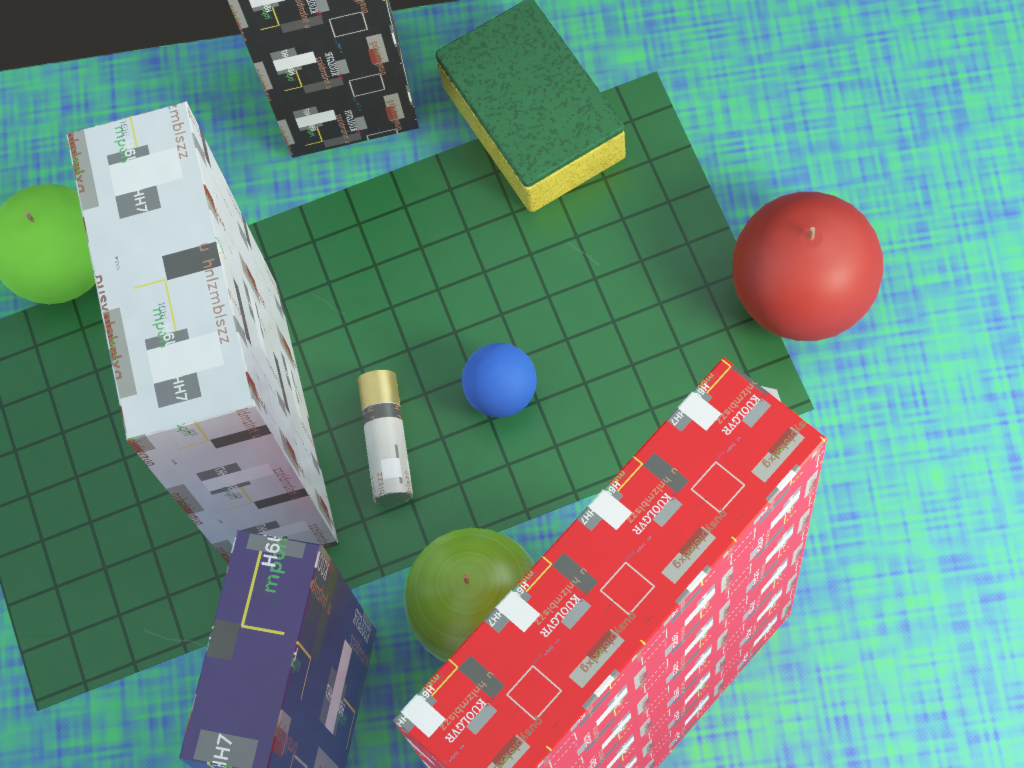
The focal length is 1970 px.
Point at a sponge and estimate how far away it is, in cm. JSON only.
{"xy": [531, 104], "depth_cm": 108.6}
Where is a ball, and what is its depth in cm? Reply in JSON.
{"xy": [499, 380], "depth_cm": 103.1}
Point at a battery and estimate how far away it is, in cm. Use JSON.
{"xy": [385, 437], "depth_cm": 104.4}
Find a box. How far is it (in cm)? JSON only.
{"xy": [197, 333], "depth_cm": 85.6}
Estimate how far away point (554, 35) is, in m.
1.10
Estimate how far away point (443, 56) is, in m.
1.10
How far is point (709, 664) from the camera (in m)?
0.90
